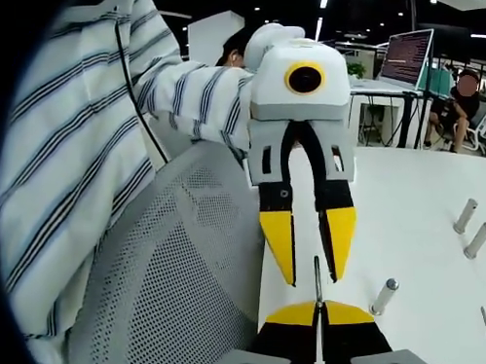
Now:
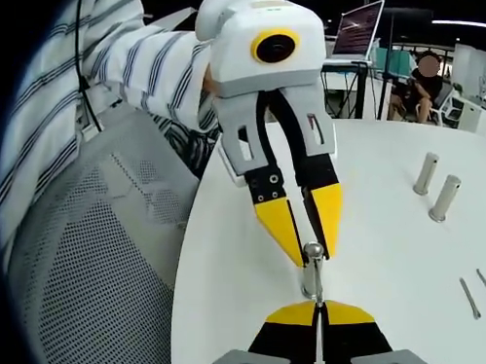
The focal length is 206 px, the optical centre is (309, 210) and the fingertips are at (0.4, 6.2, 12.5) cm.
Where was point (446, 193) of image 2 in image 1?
[480, 236]
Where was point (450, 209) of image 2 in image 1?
[481, 250]
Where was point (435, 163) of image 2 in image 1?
[474, 208]
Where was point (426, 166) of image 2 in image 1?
[466, 211]
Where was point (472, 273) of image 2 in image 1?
out of view
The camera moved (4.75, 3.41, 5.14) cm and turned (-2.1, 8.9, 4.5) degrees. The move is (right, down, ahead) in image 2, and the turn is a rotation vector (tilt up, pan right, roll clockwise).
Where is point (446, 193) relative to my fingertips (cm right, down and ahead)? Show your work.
Same point in image 1: (480, 236)
Lens distortion: too large to triangulate
Depth by eye: about 21.9 cm
Right of the camera: about 17.3 cm
Down from the camera: about -2.2 cm
From the fingertips = (right, down, depth) - fingertips = (17.3, -2.2, 21.9) - (0.4, 6.2, 12.5) = (16.9, -8.4, 9.4) cm
Between the fingers? no
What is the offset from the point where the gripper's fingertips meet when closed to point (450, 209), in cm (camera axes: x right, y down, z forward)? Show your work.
Same point in image 1: (481, 250)
Lens distortion: too large to triangulate
Depth by eye: about 26.4 cm
Right of the camera: about 21.7 cm
Down from the camera: about -0.1 cm
From the fingertips = (right, down, depth) - fingertips = (21.7, -0.1, 26.4) - (0.4, 6.2, 12.5) = (21.3, -6.3, 13.9) cm
Between the fingers? no
